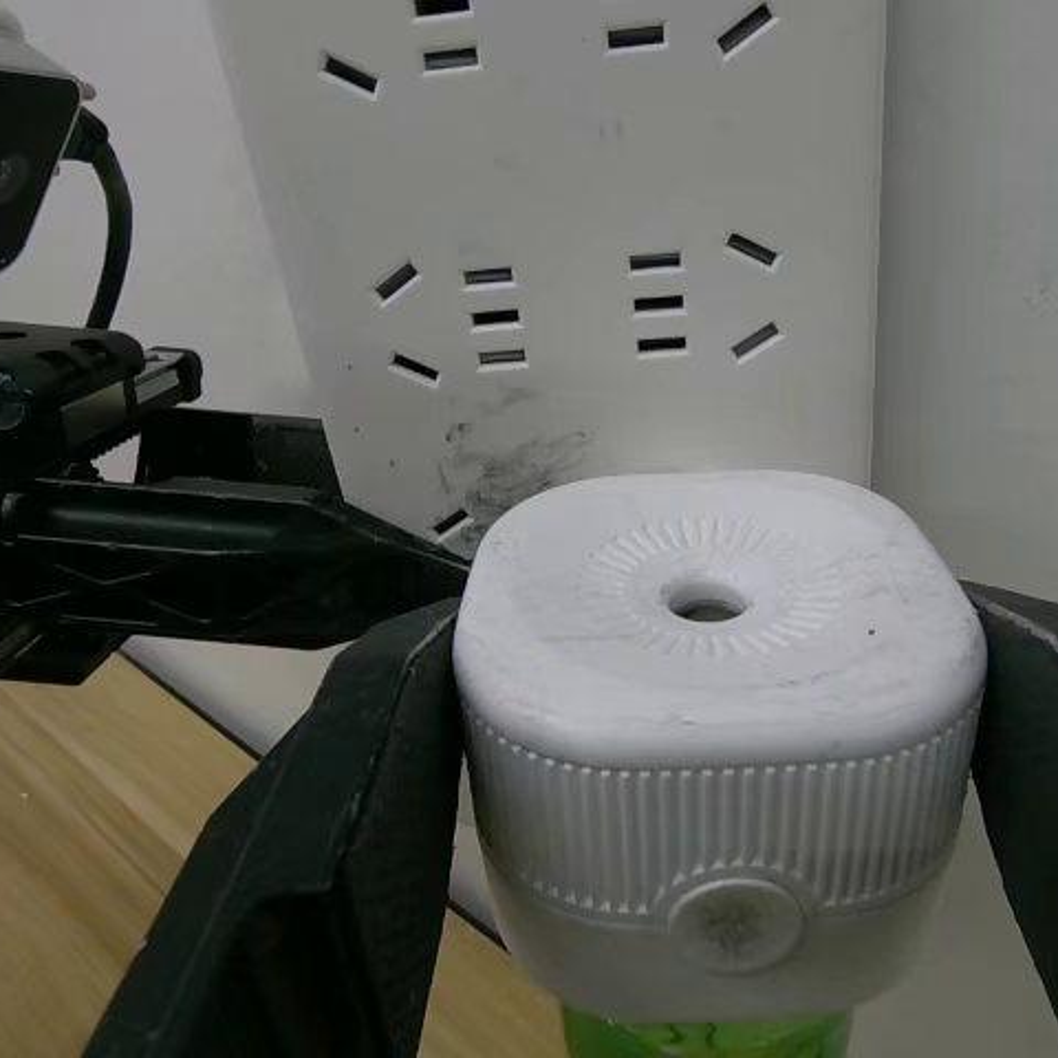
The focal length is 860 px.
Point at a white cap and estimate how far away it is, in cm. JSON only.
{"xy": [719, 671], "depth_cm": 8.0}
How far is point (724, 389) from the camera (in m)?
0.12
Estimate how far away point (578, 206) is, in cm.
10.8
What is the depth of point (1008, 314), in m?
0.12
